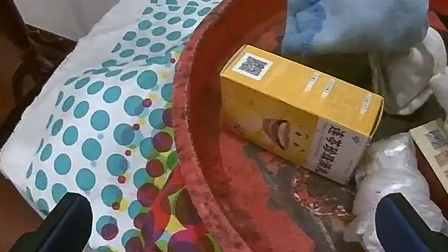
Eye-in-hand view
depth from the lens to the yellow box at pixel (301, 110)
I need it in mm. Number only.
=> 165
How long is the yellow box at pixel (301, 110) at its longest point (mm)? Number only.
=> 85
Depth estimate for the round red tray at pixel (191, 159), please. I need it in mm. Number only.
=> 162
